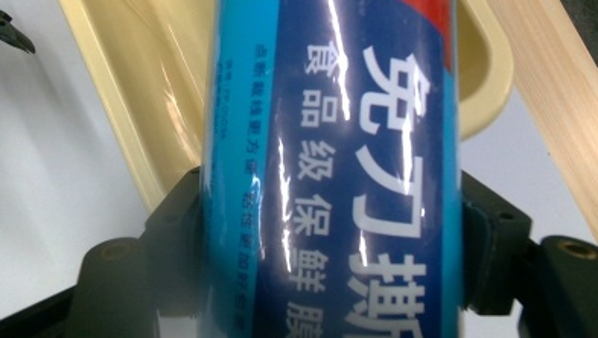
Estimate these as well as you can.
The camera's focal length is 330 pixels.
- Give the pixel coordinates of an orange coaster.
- no orange coaster visible
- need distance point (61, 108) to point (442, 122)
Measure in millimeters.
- 324 millimetres
